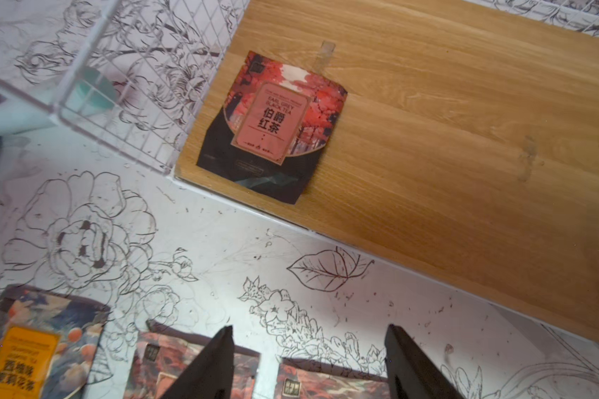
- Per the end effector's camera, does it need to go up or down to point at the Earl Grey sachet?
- Up from the camera's view.
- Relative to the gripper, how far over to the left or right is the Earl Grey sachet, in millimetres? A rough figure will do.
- Maybe 28 millimeters to the left.
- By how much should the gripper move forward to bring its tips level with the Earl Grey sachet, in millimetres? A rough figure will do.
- Approx. 104 millimeters.
